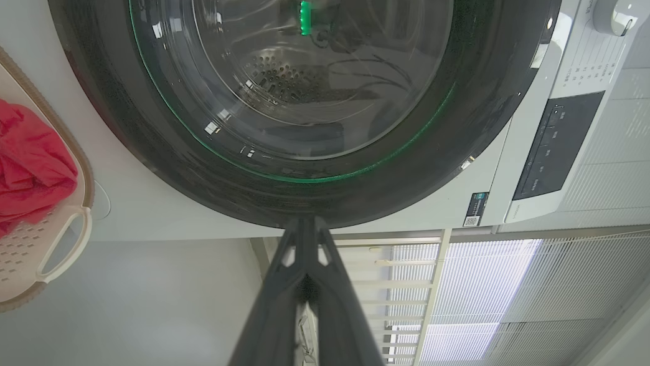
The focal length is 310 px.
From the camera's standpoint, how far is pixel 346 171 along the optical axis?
1.433 ft

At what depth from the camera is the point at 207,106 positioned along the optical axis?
40.0 centimetres

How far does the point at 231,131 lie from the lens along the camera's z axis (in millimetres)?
418

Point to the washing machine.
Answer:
(168,207)

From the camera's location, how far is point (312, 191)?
1.443 feet
